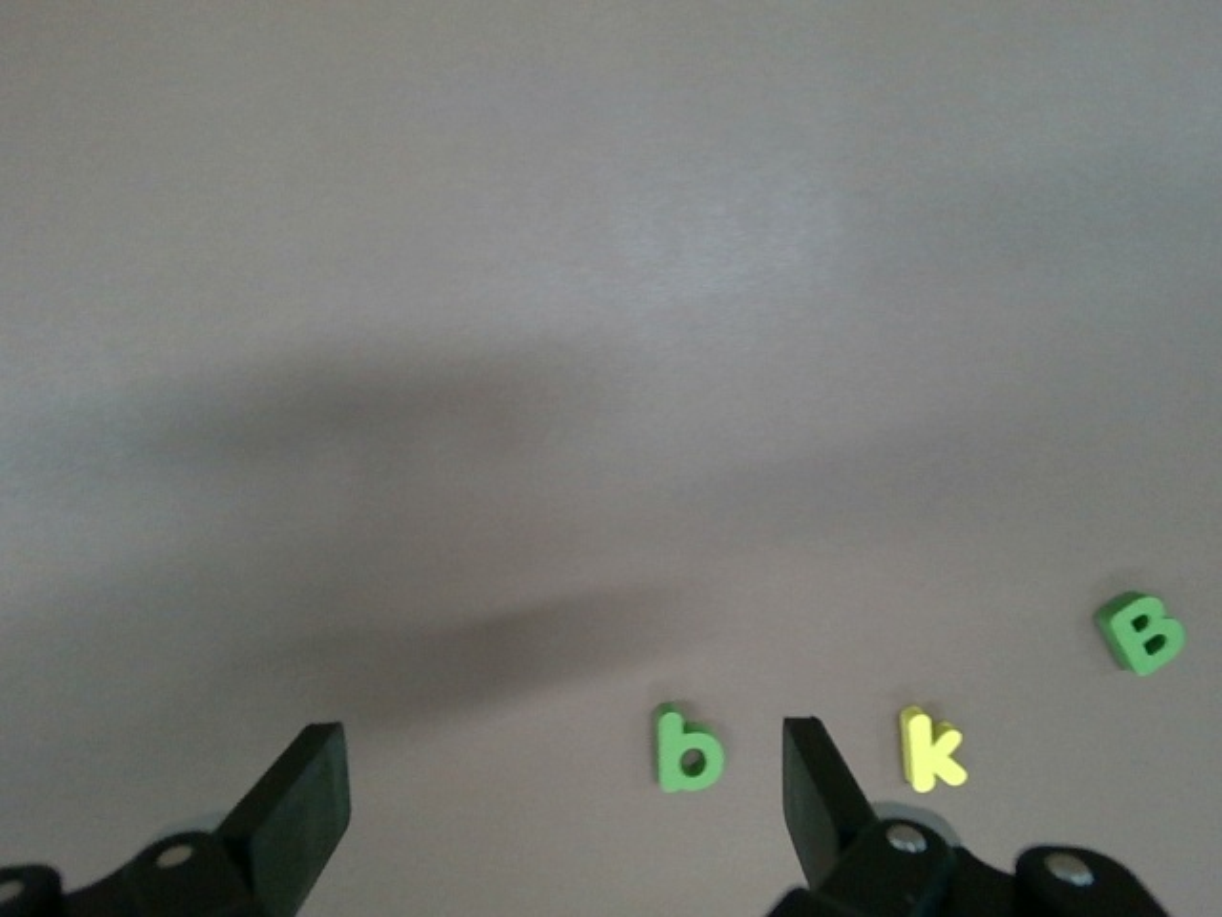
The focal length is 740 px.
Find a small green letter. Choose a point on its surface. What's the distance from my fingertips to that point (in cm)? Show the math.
Where the fingertips would meet: pixel (566, 730), depth ≈ 16.4 cm
Small green letter: pixel (690, 749), depth ≈ 28.3 cm
Forward = object depth − fingertip depth = 28.3 − 16.4 = 11.9 cm
Right of the fingertips ≈ 4.0 cm
Down from the fingertips ≈ 5.1 cm
Straight-line distance = √(forward² + right² + down²) = √(11.9² + 4.0² + 5.1²) = 13.6 cm
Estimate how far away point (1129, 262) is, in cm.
27.2
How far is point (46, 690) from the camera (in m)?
0.251
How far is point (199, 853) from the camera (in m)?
0.103
